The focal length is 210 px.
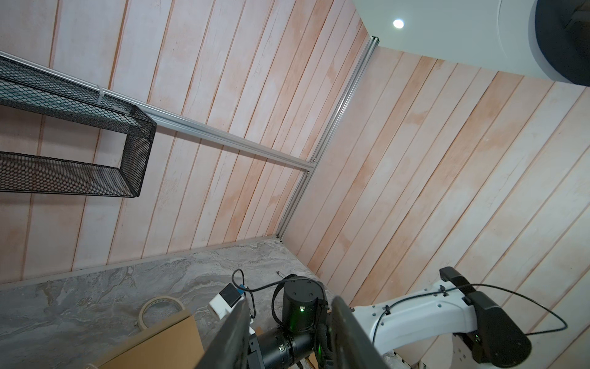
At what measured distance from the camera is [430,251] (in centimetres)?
74.5

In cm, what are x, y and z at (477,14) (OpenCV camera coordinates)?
(48.4, -42.0, 53.0)

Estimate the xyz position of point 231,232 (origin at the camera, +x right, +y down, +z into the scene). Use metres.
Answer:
(-0.231, 0.164, 0.823)

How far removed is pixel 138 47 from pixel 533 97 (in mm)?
1053

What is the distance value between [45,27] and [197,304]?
55.3cm

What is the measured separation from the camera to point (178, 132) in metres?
0.515

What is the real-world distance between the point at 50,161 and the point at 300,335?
0.483 metres

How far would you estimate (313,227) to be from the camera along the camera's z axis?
0.995 metres

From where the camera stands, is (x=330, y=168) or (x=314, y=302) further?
(x=330, y=168)

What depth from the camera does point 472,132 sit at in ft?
2.304

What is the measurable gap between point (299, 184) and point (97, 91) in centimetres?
78.3

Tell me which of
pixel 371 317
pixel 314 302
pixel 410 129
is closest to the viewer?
pixel 314 302

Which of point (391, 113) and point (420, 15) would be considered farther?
point (391, 113)

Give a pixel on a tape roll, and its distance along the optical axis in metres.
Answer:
[161, 310], 0.470 metres

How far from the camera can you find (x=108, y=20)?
1.116ft

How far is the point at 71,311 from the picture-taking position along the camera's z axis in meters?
0.394

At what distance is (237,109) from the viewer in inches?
24.17

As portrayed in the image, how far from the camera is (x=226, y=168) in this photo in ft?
2.214
